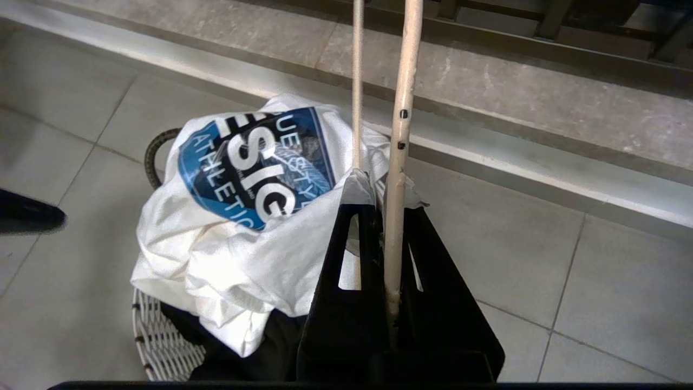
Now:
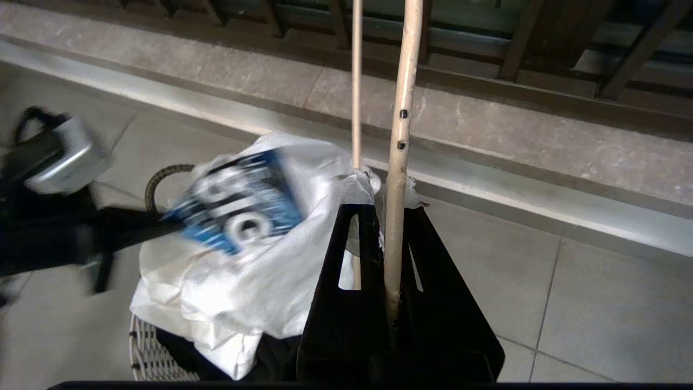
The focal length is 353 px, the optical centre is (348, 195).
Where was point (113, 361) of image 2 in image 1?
[120, 327]
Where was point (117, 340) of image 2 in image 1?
[122, 308]
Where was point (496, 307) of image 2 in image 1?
[511, 285]
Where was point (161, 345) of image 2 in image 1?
[166, 318]
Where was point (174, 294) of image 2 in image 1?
[179, 267]
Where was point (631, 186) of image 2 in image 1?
[679, 161]
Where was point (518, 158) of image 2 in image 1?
[552, 128]
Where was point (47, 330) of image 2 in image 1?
[55, 295]
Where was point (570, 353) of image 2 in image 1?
[587, 334]
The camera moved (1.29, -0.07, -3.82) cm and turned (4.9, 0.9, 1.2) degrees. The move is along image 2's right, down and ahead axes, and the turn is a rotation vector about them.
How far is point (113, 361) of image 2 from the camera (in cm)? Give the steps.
In image 1: (120, 327)
Lens distortion: small
Without the rotation = (120, 327) rotated by (-4.9, -0.9, -1.2) degrees = (107, 369)
Disparity in y = 369 - 361 = 8 px, too small to triangulate
Depth by eye ≈ 81.3 cm
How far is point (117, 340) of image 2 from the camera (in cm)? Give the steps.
In image 1: (122, 308)
Lens distortion: small
Without the rotation = (122, 308) rotated by (-4.9, -0.9, -1.2) degrees = (109, 349)
Disparity in y = 349 - 340 = 9 px, too small to triangulate
Depth by eye ≈ 82.8 cm
